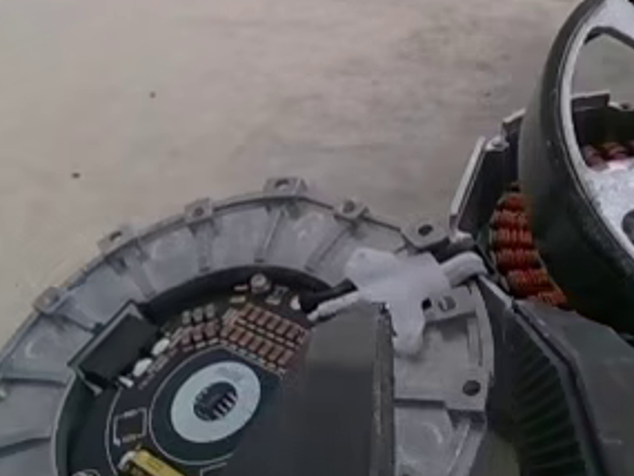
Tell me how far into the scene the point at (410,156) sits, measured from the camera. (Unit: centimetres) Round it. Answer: 23 centimetres.
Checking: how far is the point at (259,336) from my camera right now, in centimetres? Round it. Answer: 15 centimetres.
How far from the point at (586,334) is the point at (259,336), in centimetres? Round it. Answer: 8 centimetres.
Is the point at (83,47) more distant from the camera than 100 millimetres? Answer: Yes.
